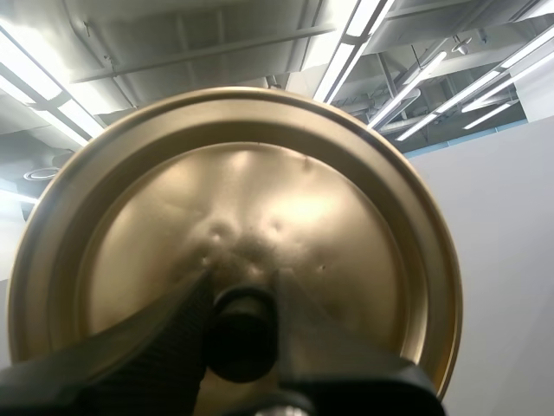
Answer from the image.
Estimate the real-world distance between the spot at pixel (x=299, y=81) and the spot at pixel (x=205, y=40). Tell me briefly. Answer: That's roughly 1.48 m.
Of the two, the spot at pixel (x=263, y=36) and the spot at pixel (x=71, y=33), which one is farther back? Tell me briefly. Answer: The spot at pixel (x=263, y=36), by depth.
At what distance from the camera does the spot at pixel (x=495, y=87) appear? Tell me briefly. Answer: 4.66 m or so.
